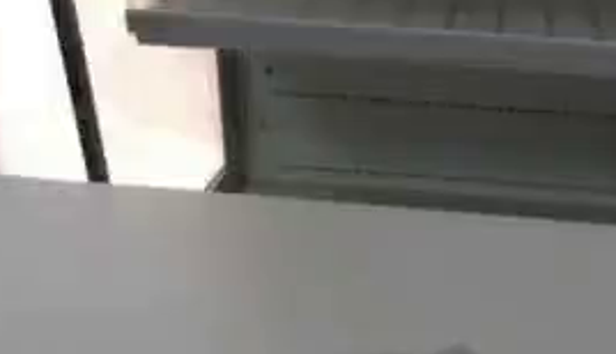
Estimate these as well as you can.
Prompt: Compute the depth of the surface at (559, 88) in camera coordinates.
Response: I'd estimate 118.9 centimeters.

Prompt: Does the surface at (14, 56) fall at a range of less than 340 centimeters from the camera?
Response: Yep

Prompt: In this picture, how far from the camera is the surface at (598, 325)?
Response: Maybe 26.5 centimeters.

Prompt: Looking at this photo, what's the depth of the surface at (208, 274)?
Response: Roughly 31.2 centimeters from the viewpoint.

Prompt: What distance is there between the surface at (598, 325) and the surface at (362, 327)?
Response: ~8.8 centimeters

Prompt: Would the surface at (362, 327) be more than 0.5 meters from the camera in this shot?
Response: Nope

